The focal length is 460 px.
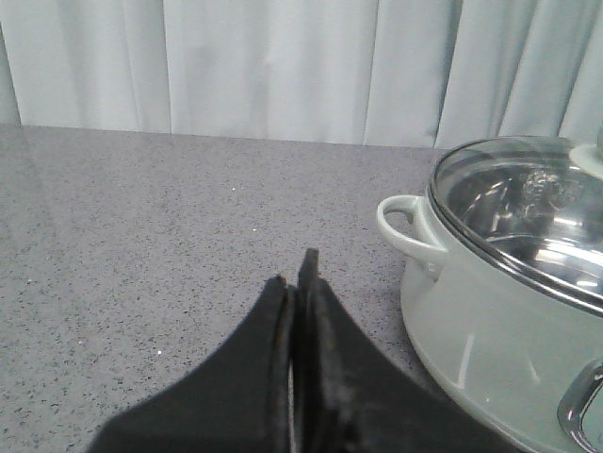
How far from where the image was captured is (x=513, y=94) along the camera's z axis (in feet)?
2.367

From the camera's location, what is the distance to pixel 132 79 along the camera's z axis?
0.744 meters

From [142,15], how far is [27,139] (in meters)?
0.276

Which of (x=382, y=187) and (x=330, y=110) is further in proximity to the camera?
(x=330, y=110)

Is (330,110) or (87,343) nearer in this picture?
(87,343)

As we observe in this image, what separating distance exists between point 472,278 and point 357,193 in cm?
35.2

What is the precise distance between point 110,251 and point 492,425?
387mm

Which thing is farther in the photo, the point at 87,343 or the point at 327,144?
the point at 327,144

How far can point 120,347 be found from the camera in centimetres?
37.5

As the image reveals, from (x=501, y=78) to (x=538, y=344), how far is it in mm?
561

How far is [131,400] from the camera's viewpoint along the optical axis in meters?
0.333

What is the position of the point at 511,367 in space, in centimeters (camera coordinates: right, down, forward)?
(12.0, 9.3, 26.9)

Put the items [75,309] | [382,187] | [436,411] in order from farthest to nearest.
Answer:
1. [382,187]
2. [75,309]
3. [436,411]

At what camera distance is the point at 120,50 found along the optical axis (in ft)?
2.364

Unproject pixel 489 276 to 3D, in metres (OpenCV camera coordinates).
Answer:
(0.107, 0.040, 0.265)

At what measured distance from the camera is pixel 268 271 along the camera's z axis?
46.8cm

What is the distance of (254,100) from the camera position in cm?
75.7

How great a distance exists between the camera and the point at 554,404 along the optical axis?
0.257 m

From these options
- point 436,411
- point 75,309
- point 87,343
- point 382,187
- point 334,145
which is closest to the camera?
point 436,411

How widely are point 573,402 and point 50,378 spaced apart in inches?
13.65

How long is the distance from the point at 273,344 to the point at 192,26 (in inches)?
27.46

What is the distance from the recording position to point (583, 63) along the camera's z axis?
69.3cm

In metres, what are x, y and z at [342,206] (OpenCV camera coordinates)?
(0.052, 0.001, 0.593)
